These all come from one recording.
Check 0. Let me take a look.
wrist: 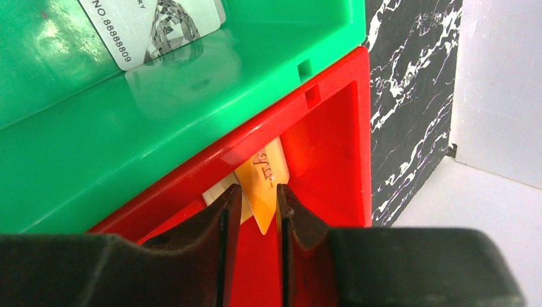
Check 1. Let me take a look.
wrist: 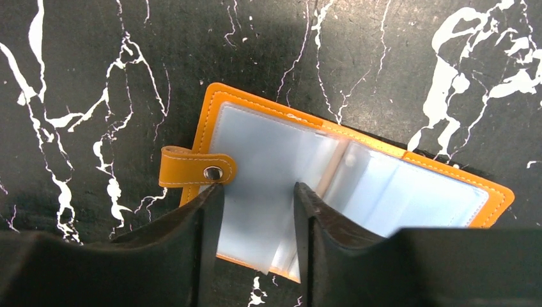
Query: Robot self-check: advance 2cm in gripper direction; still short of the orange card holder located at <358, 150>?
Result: no
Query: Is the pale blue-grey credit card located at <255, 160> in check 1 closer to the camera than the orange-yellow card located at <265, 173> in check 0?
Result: yes
